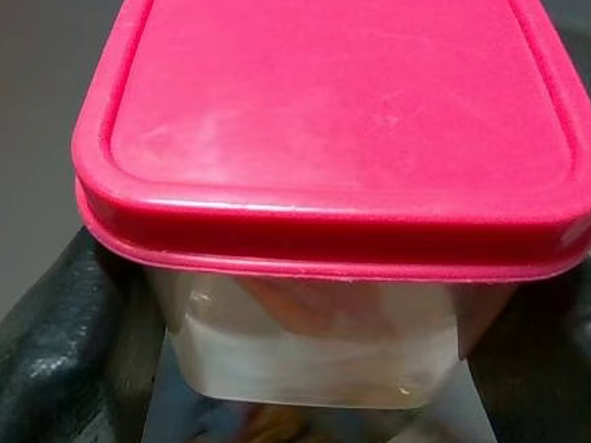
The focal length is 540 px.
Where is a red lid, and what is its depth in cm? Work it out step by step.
Pixel: (337, 91)
Edge pixels: (93, 79), (578, 79)
Size in pixels = 578 - 93 = 485 px
True size ≈ 6.3 cm
Distance from the camera = focal length * true size / size in pixels = 540 * 6.3 / 485 = 7.0 cm
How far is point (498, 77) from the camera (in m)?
0.071
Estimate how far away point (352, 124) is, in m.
0.066
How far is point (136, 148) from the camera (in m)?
0.062
